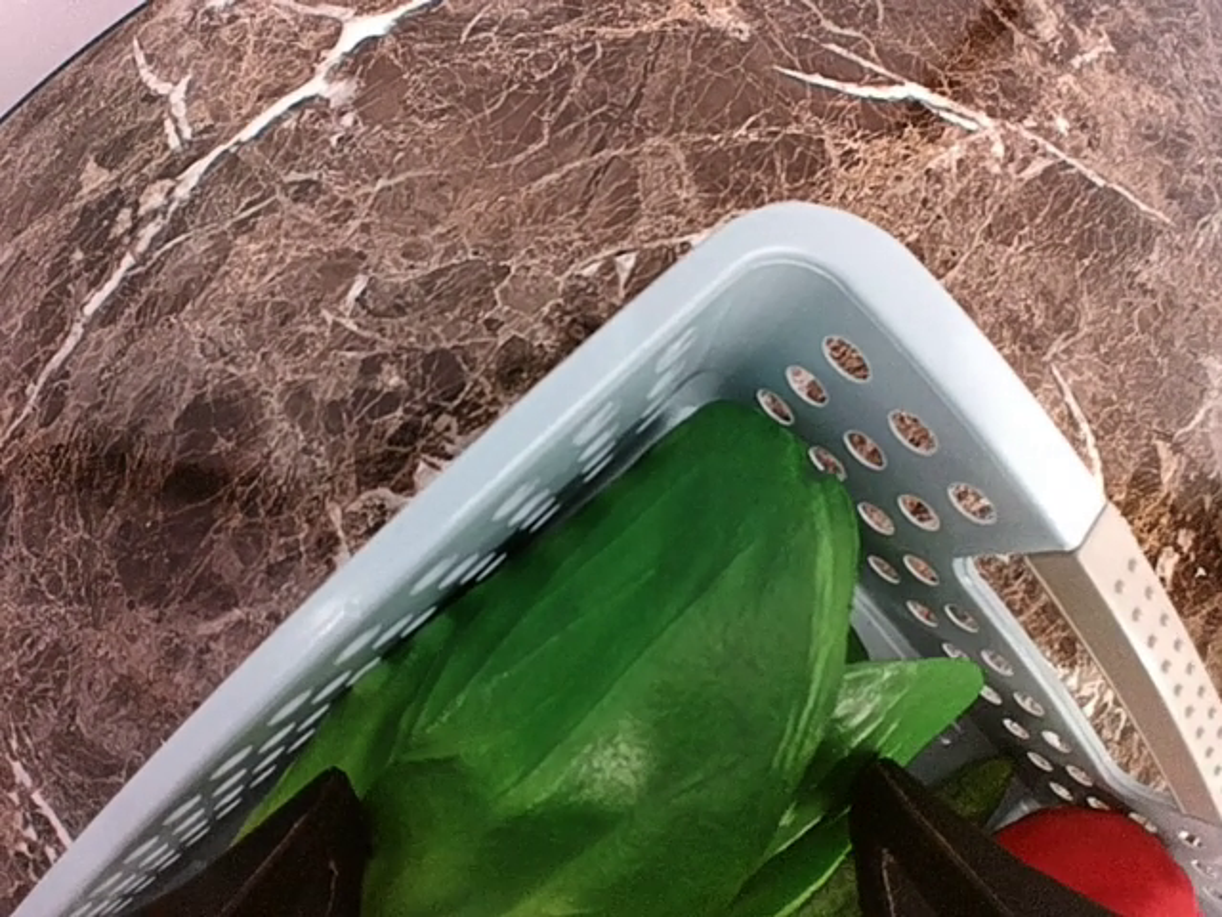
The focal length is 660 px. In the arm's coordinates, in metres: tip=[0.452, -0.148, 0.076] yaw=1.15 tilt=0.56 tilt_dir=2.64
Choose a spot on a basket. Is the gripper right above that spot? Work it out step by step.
Basket: pixel (804, 316)
Going straight down, the gripper lands at: (611, 807)
Gap right in the image ≈ 0.027 m
Gap up in the image ≈ 0.072 m
Image right, in the arm's axes = (cos(yaw), sin(yaw)) = (cos(1.15), sin(1.15)) = (0.408, 0.913)
Image up, in the arm's axes = (-sin(yaw), cos(yaw)) = (-0.913, 0.408)
Move = gap right × image right + gap up × image up = 0.027 × (0.408, 0.913) + 0.072 × (-0.913, 0.408) = (-0.055, 0.054) m
New position = tip + move = (0.452, -0.148) + (-0.055, 0.054) = (0.397, -0.094) m
Distance to move = √((-0.055)² + 0.054²) = 0.077 m
Lined up (within 0.02 m)? 0.077 ≥ 0.02, so no
